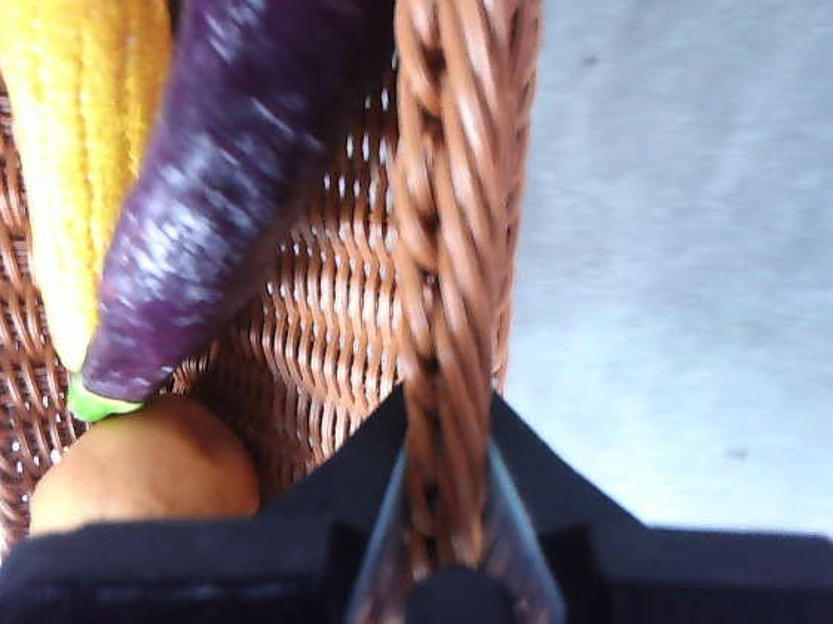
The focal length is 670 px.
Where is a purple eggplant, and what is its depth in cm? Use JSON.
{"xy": [285, 26], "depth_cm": 12.8}
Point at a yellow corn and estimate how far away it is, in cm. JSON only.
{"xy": [80, 15], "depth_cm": 17.5}
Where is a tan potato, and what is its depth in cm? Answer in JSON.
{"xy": [158, 461], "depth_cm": 19.9}
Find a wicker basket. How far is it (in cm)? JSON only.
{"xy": [434, 219], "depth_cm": 10.0}
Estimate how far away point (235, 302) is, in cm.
17.3
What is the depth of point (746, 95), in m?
0.234
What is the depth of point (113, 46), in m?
0.180
